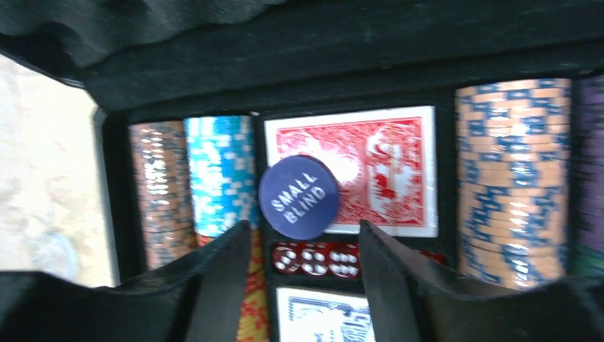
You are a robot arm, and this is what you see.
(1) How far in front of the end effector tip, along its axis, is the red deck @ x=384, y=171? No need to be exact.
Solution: 1 inch.
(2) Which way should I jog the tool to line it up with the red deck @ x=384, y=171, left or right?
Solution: Right.
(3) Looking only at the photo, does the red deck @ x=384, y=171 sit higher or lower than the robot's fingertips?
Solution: In the photo, the red deck @ x=384, y=171 appears higher than the robot's fingertips.
